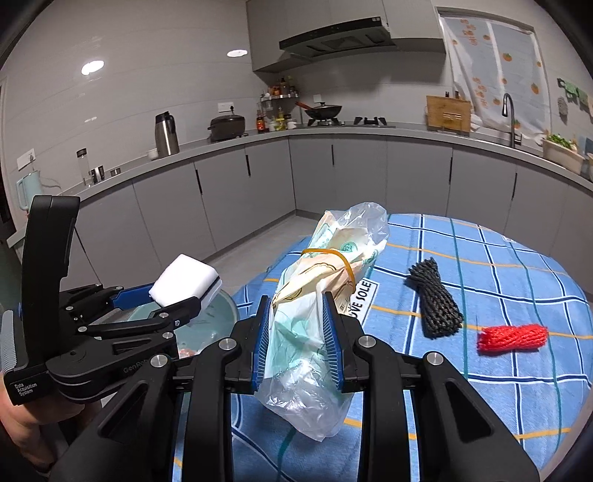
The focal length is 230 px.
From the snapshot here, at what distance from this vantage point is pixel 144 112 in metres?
1.254

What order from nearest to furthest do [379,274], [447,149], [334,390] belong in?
[334,390] → [379,274] → [447,149]

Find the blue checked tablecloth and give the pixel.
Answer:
[500,378]

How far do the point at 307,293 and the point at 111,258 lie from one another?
1.276m

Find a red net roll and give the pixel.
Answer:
(513, 338)

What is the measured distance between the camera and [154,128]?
1367 millimetres

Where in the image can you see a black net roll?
[436, 304]

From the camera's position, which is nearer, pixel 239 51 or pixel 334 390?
pixel 334 390

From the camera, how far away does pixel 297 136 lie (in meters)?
1.669

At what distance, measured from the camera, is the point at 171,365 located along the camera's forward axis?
0.207 feet

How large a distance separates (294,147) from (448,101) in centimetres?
129.7

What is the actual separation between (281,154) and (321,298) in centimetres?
176.8

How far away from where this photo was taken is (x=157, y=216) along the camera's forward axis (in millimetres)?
1112

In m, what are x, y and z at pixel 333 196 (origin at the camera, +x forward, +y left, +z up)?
(1.730, -0.308, 0.359)

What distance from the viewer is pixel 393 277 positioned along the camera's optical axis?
0.325 metres

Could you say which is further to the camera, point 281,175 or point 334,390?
point 281,175

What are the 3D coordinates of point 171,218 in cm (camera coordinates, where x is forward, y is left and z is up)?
(118.4, 70.7, 14.4)

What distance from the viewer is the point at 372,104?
5.383 ft

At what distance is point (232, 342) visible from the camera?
0.078 m

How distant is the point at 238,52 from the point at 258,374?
2.522 meters
